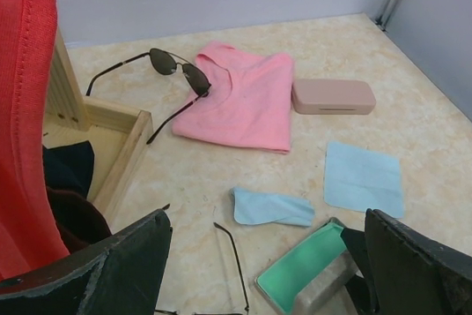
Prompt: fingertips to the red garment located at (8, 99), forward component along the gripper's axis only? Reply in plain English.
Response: Ignoring sideways offset, the red garment is ahead of the fingertips along the tool axis by 0.8 cm.

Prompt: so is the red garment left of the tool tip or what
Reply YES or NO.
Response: YES.

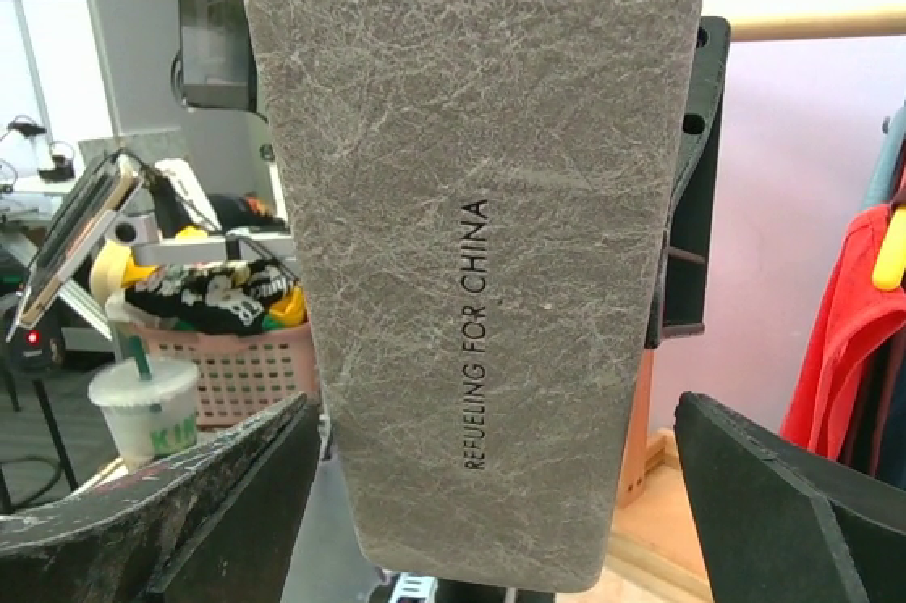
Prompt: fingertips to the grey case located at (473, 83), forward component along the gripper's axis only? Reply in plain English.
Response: Ignoring sideways offset, the grey case is ahead of the fingertips along the tool axis by 0.7 cm.

